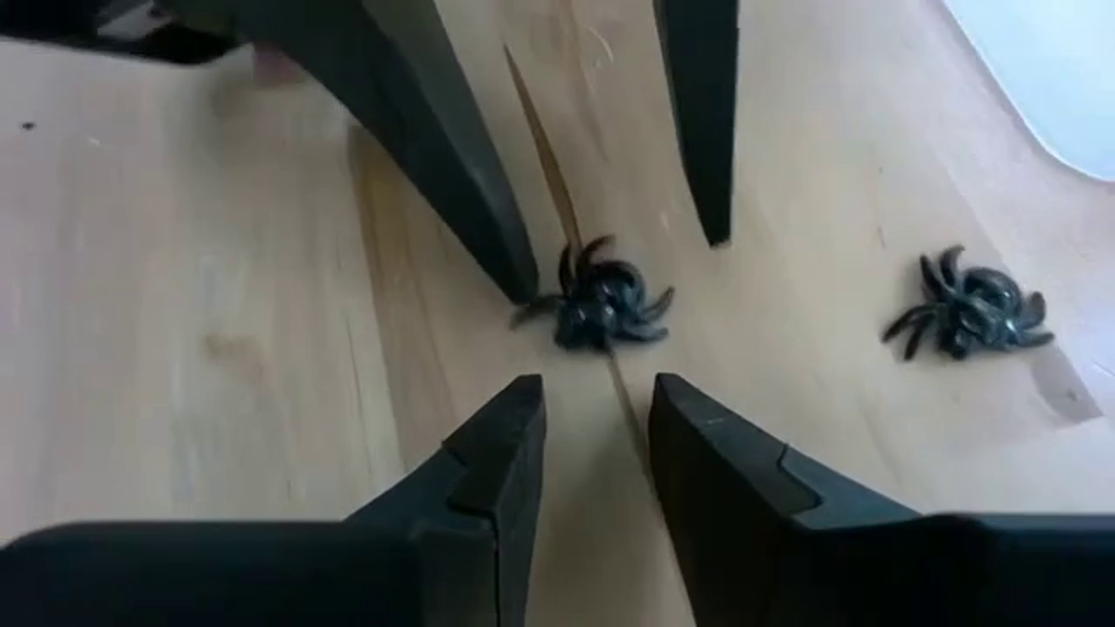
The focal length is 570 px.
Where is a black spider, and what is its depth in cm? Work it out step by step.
Location: (601, 307)
Opposite edges: (559, 279), (644, 342)
Span in the image = √((644 − 559)² + (342 − 279)²) = 106 px
Actual span ≈ 2.2 cm
Distance = focal length × actual span ÷ span in the image = 570 × 2.2 ÷ 106 = 11.8 cm
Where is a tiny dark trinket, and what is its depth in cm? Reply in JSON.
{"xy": [985, 316], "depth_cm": 11.0}
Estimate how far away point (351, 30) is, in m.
0.09
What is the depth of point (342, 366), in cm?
11.5
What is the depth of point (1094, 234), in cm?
12.0
